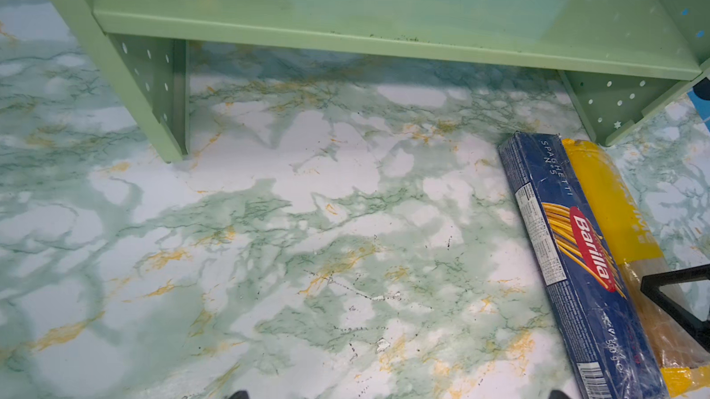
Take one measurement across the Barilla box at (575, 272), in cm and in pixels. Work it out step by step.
True span ≈ 6.5 cm
Edges: (545, 284), (611, 259)
Span in the image = sqrt((611 - 545)^2 + (284 - 259)^2) = 71 px
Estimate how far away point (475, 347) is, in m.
0.27
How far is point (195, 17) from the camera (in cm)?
15.4
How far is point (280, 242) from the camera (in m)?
0.25
